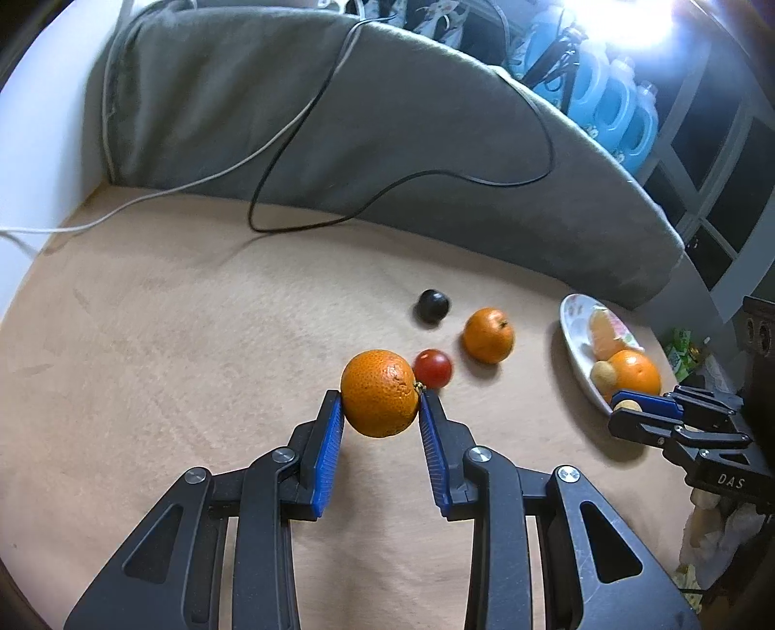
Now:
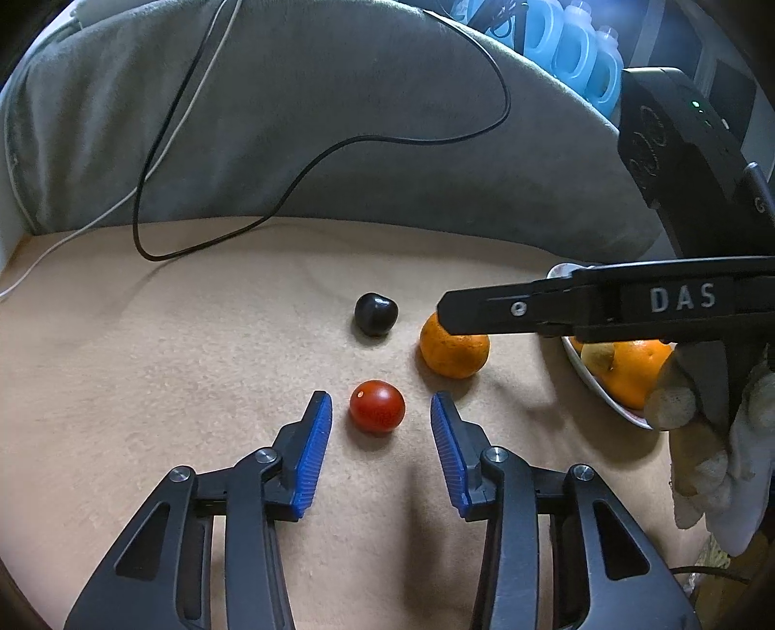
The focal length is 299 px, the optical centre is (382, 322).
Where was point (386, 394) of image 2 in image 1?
[442, 359]
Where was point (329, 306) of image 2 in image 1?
[397, 294]
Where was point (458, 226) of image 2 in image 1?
[497, 251]
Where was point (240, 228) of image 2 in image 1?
[327, 221]
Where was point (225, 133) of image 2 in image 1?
[326, 140]
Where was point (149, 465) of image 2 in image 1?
[242, 389]
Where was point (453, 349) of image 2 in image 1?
[490, 337]
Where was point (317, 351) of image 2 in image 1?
[389, 325]
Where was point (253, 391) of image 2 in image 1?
[340, 345]
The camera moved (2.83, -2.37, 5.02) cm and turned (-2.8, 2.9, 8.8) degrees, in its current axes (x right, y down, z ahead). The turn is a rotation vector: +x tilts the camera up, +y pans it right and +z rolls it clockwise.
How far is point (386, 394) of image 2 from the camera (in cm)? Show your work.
Match in image 1: (442, 359)
Lens distortion: small
Corrected for the turn = (442, 359) rotated by (2.8, -2.9, -8.8) degrees = (430, 336)
Shift in y = 336 - 394 = -58 px
Pixels from centre = 336 - 322 = 14 px
Depth = (focal length * move down - pixels from centre * move ahead) / shift = (299 * (-2.37) - 14 * 5.02) / (-58) = (-708.63 - 70.28) / (-58) = -778.91 / (-58) = 13.4 cm
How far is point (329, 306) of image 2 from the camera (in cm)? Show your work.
Match in image 1: (397, 294)
Lens distortion: small
Corrected for the turn = (397, 294) rotated by (2.8, -2.9, -8.8) degrees = (376, 278)
Shift in x = 376 - 329 = 47 px
Pixels from centre = 376 - 382 = -6 px
Depth = (focal length * move right - pixels from centre * move ahead) / shift = (299 * 2.83 - (-6) * 5.02) / 47 = (846.17 - (-30.12)) / 47 = 876.29 / 47 = 18.6 cm
